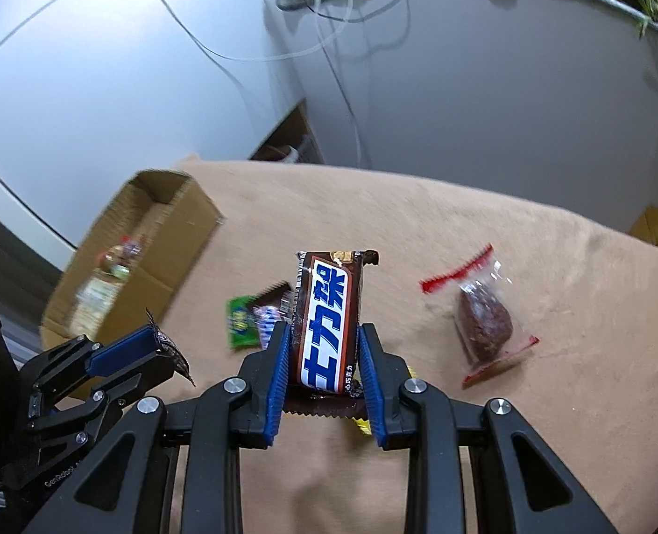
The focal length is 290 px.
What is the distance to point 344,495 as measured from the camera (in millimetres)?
140

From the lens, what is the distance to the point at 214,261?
27.1cm

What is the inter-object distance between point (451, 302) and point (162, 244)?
9.81 inches

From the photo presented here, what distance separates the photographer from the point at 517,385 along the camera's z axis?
0.477 ft

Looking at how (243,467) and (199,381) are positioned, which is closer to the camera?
(243,467)

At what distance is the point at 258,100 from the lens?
54.8 cm

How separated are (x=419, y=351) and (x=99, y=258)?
1.184ft

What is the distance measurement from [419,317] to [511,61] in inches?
20.59

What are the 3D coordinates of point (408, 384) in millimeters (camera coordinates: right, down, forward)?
(24, 36, 80)

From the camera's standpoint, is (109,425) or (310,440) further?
(310,440)

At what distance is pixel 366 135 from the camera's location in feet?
2.30

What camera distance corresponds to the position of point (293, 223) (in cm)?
26.4

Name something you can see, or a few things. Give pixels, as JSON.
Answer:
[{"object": "clear packet", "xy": [482, 323]}]

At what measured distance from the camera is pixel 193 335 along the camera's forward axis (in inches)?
9.20

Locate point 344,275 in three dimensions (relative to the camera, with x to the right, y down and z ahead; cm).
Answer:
(0.7, 0.4, 12.3)

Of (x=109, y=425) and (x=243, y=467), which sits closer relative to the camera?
(x=109, y=425)

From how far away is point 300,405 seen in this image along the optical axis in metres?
0.10

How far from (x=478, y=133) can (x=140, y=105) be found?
0.67 m
